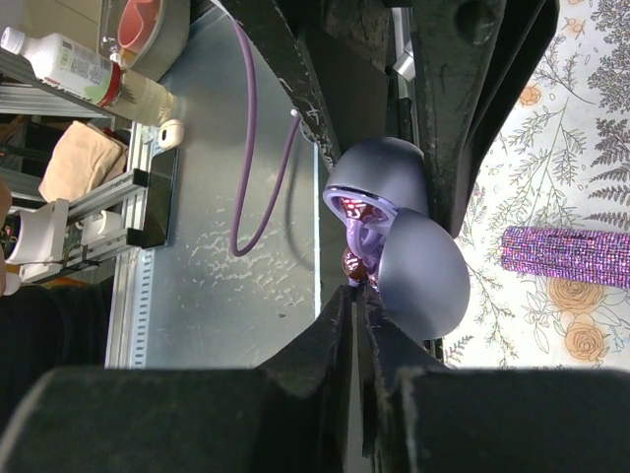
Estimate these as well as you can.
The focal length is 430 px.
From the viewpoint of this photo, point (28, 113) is 2.221 m away.
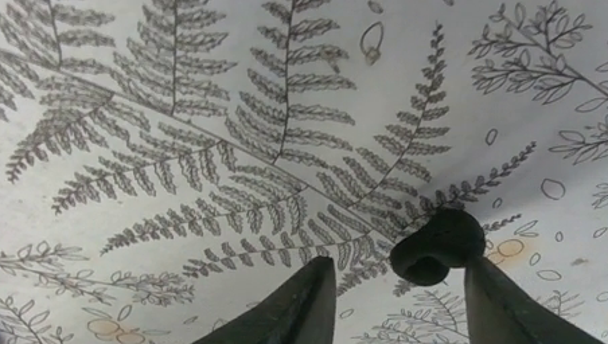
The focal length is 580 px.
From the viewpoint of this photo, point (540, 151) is 0.136 m away.
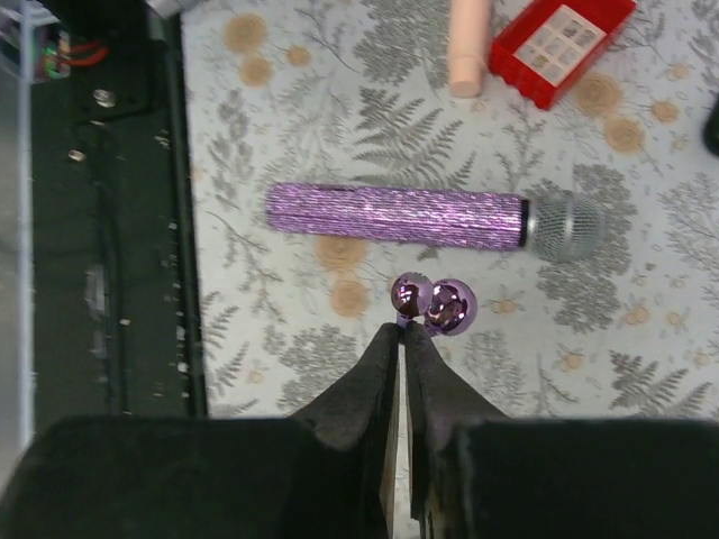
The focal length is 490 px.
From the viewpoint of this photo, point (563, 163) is 0.367 m away.
